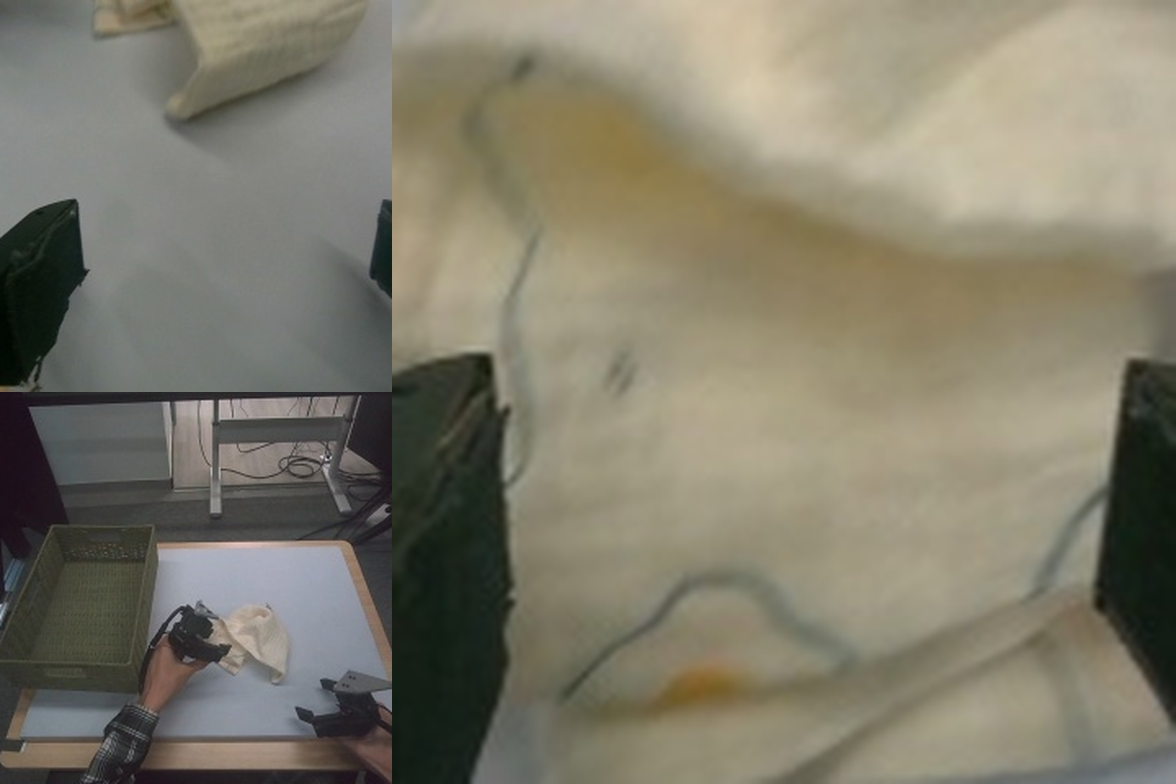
Let me know whether the cloth at (x=831, y=540) is farther from the camera than 0.09 m. Answer yes or no.
Answer:
yes
Is point (x=882, y=321) in excess of 0.21 m from the lens? Answer yes or no.
Answer:
no
Depth to point (x=1005, y=585), please. Use m. No need to be exact.
Answer:
0.14 m
Estimate the true distance between the cloth at (x=831, y=540) and point (x=1066, y=293). Use m. No need to be exact.
Answer:
0.05 m
Is point (x=920, y=47) in front of point (x=395, y=142), as seen from the camera? Answer yes or no.
Answer:
no
Which of these is closer to the viewer: point (x=770, y=776) or point (x=1066, y=293)?
Answer:
point (x=770, y=776)
